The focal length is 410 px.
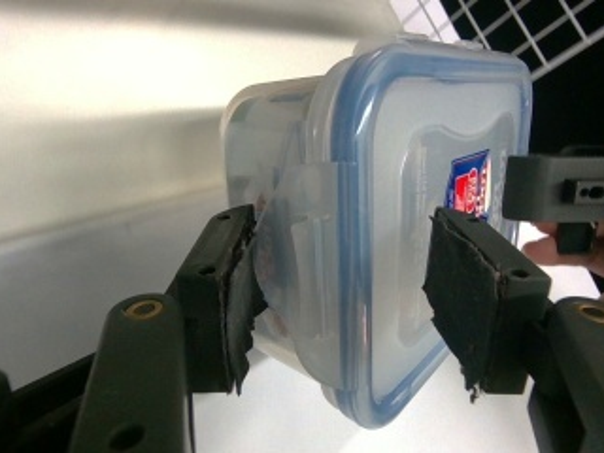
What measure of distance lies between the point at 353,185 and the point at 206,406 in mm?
104

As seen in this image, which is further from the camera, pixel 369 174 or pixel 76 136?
pixel 76 136

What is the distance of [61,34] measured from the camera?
146mm

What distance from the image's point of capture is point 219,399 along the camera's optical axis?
14.7cm

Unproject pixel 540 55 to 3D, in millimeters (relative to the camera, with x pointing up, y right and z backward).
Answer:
(122, 171, -289)

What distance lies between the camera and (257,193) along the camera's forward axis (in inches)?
4.20

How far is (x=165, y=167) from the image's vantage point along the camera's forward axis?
15.6 cm

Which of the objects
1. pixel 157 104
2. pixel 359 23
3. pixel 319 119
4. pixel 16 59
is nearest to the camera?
pixel 319 119

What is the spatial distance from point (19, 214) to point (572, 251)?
0.229 m

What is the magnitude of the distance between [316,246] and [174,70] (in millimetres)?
123

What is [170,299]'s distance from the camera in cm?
7.0

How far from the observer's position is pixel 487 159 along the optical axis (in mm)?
156

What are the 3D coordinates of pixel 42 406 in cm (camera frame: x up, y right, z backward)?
(-2.8, -4.0, -6.4)

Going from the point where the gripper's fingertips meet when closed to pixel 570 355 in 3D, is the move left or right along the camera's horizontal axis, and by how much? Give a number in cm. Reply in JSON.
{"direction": "right", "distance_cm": 2.8}

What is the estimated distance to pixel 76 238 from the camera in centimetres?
13.7

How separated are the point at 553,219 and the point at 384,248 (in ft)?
0.307

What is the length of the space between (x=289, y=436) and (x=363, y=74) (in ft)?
0.449

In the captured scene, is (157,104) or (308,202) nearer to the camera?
(308,202)

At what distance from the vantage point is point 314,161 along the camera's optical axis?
0.082 meters

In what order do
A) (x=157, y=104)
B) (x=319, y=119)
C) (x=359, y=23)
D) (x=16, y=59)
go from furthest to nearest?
(x=359, y=23), (x=157, y=104), (x=16, y=59), (x=319, y=119)

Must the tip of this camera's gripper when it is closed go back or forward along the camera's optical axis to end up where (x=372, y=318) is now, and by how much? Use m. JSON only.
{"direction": "back", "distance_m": 0.020}

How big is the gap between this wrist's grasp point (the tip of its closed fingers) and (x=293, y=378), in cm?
8.0

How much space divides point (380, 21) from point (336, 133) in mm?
280

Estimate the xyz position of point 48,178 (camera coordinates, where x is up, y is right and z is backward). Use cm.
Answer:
(1.5, -7.9, -12.7)

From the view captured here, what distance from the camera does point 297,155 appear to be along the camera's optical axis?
0.296 feet

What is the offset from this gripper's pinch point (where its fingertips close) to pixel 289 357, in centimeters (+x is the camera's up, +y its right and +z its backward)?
(-3.1, -1.4, -0.6)

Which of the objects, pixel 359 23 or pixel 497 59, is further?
pixel 359 23
